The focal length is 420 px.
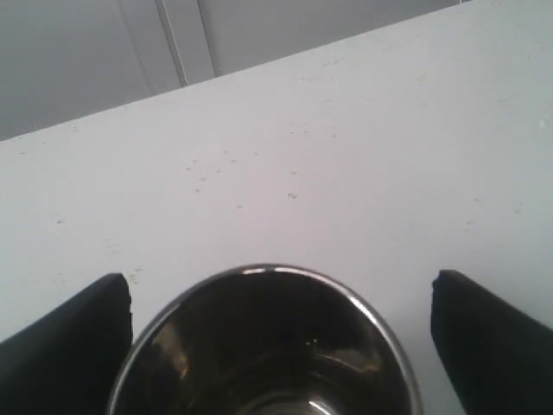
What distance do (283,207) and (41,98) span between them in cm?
63.3

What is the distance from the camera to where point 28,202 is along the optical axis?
259mm

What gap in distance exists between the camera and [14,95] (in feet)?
2.249

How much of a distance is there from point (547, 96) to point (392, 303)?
188mm

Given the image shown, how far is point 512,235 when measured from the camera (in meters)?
0.204

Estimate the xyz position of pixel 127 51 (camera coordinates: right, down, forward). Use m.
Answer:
(-0.251, -0.232, 0.726)

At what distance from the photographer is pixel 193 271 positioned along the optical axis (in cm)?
21.0

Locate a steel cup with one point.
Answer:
[269,347]

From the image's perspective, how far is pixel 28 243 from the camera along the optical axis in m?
0.236

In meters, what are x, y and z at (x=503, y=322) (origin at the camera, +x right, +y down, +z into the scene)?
(0.046, 0.027, 0.087)

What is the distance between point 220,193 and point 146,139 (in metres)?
0.081

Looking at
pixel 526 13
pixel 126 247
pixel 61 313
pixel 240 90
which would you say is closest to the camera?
pixel 61 313

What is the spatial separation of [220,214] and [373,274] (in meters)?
0.088

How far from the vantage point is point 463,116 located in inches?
10.72

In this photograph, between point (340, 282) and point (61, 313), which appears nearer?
point (61, 313)

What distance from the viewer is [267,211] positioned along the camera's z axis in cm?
23.2

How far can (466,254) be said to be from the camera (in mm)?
199

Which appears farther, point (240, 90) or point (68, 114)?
point (68, 114)
